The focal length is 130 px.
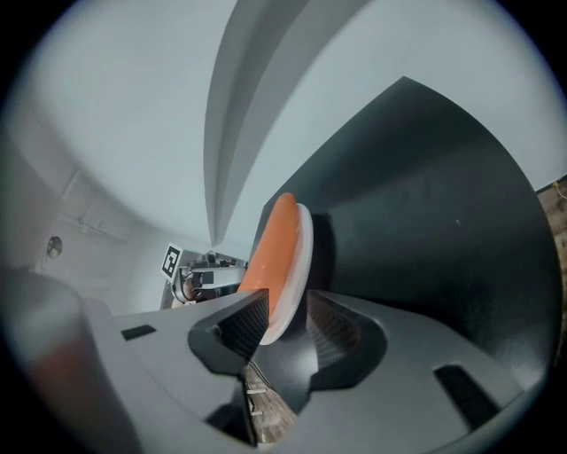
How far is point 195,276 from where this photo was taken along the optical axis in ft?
0.585

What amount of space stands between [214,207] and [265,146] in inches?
24.94

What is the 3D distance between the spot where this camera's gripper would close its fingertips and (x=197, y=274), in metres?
0.157

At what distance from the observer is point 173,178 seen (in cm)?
44.0

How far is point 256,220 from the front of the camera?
998mm

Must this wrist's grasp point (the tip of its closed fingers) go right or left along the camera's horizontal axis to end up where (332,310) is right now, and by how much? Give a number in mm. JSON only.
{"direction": "right", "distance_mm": 37}

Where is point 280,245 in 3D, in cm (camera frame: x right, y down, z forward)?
(-0.9, 2.1, 14.1)

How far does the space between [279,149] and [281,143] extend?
0.028 metres

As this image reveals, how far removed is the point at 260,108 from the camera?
29.5 cm

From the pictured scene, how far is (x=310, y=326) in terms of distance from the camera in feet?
0.347

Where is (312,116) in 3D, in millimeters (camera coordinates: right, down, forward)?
(63, -293, 300)

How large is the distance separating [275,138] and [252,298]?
1.480 ft

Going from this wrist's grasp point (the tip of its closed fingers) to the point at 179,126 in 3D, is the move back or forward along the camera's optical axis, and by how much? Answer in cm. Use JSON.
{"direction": "forward", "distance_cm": 12.4}

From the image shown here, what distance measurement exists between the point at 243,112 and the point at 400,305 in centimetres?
49.3

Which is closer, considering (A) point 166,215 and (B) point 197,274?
(B) point 197,274

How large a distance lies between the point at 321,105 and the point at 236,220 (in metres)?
0.965

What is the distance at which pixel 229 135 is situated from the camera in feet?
1.245

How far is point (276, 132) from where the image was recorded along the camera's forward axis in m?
0.368

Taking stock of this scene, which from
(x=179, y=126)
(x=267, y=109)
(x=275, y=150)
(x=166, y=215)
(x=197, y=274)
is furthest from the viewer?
(x=166, y=215)

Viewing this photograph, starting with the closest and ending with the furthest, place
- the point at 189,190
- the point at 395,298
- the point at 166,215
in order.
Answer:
1. the point at 395,298
2. the point at 189,190
3. the point at 166,215

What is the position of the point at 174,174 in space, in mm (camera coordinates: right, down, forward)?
(-444, -200, 412)

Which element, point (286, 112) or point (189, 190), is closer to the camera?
point (286, 112)

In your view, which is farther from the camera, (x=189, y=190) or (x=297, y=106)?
(x=189, y=190)

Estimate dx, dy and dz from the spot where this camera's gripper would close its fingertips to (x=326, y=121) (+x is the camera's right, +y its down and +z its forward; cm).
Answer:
(11.0, -33.7, 20.1)

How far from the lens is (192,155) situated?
1.060ft

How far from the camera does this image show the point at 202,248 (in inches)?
86.08

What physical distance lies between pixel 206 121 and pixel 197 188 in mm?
333
